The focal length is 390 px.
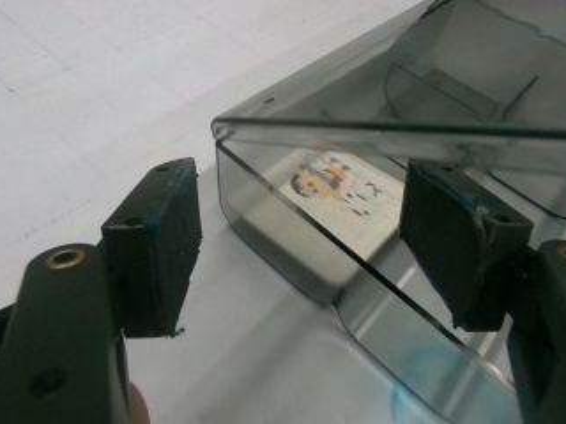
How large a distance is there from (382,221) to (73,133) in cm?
14.7

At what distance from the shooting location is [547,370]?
6.6 centimetres

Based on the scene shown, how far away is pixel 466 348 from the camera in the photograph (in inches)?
4.00

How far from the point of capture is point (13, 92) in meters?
0.189

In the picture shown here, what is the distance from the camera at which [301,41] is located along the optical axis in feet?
0.810

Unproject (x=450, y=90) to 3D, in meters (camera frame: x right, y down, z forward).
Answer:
(0.101, -0.073, 0.232)

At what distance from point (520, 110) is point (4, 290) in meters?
0.267

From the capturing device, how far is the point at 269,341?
13.7 centimetres

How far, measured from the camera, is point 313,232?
0.115 meters

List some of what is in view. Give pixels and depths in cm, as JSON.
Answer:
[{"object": "small printed card", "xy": [336, 188], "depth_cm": 15.7}]

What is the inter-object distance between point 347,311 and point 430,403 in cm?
4.3

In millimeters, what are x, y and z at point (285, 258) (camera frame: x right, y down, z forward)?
(1, 17, 142)

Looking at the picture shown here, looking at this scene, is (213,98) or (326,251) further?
(213,98)

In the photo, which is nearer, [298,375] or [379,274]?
[379,274]

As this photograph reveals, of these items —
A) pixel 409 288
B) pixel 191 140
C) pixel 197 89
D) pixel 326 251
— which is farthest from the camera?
pixel 197 89

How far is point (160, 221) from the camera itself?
76 mm

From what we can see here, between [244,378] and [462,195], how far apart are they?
9.1cm

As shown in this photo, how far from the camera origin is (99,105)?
19.2cm
